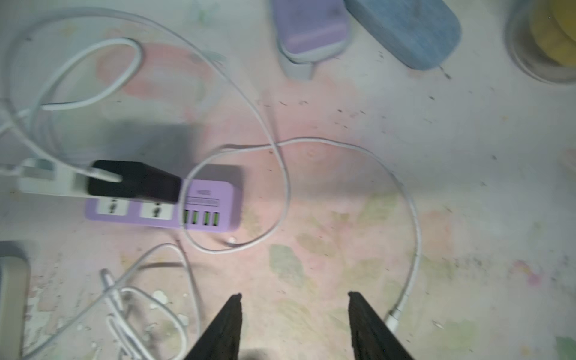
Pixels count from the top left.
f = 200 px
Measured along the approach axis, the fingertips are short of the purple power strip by 12.0 cm.
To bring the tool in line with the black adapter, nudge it left.
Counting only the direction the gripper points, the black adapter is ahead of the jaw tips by 8.7 cm.
